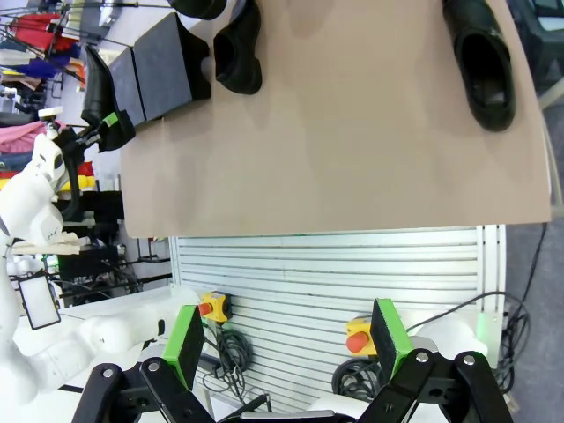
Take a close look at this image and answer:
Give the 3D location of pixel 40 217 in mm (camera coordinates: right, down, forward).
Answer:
(-468, -1, 495)

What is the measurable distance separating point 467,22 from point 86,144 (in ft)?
2.335

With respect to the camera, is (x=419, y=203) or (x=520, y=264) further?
(x=520, y=264)

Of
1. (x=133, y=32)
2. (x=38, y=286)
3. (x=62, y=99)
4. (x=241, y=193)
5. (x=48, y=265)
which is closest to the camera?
(x=241, y=193)

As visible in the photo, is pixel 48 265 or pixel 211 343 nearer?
pixel 211 343

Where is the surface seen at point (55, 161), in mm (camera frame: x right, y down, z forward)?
(-418, -104, 482)

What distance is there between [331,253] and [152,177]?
583 millimetres

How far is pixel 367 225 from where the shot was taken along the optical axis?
0.537m

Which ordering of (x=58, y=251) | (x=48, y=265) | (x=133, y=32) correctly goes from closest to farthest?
(x=58, y=251), (x=48, y=265), (x=133, y=32)

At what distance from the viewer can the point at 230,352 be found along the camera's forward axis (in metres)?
0.946

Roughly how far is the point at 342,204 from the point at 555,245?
103.7 cm

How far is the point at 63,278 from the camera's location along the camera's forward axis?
2.440m

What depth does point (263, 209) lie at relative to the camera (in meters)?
0.670

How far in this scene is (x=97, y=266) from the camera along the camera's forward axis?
2.765 metres

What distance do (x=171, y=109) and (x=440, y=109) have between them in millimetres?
619

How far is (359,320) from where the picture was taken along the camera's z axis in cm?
66.2

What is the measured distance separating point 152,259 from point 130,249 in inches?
26.76

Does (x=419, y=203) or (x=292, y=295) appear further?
(x=292, y=295)

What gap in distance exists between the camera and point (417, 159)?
1.553ft

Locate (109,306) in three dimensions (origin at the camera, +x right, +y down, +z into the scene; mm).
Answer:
(-801, 410, 1301)

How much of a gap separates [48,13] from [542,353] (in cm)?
527.2

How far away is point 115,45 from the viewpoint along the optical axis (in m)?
2.810

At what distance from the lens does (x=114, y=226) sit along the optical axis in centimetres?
314.3
